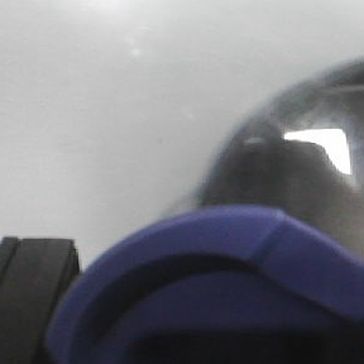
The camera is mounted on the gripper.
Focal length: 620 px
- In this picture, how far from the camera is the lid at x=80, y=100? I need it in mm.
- 282 mm
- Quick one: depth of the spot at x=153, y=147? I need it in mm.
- 285 mm
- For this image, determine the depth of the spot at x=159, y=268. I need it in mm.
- 90 mm
